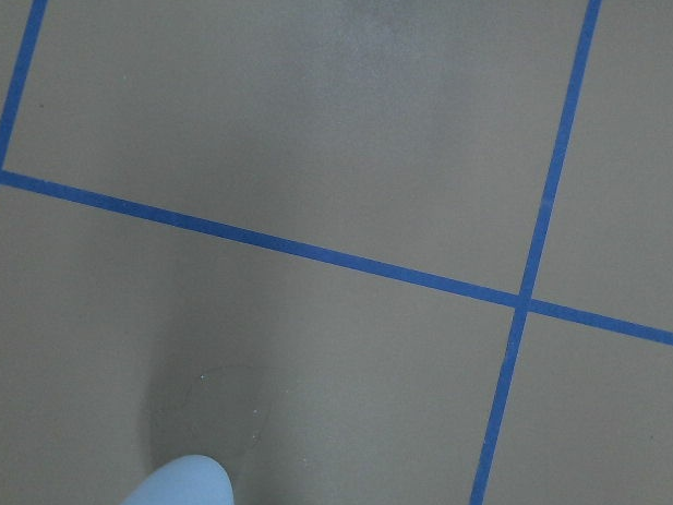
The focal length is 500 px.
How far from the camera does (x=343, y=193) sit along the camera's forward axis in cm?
37.9

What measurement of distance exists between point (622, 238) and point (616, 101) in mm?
107

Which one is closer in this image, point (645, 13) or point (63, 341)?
point (63, 341)

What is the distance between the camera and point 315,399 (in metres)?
0.378

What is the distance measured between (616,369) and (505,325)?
97mm

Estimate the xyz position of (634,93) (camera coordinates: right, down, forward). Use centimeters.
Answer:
(23.5, -12.6, 39.4)

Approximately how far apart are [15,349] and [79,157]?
146 millimetres

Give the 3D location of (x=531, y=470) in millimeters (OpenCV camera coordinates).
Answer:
(152, 169, 389)

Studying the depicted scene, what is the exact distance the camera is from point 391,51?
1.251 feet

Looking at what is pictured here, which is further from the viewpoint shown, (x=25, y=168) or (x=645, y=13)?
(x=645, y=13)

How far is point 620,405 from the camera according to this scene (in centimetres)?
39.3

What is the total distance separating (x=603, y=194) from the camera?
39.2 cm

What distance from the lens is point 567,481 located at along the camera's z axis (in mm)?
391

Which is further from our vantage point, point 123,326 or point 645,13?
point 645,13

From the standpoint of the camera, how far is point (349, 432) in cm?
38.0

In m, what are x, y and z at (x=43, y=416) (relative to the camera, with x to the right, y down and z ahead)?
(-0.212, 0.119, 0.365)

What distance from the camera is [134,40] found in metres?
0.369

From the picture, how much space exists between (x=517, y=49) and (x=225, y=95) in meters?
0.227

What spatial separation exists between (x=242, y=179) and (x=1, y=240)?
0.584ft

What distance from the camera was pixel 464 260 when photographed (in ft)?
1.264

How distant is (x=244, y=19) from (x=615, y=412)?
41.6cm
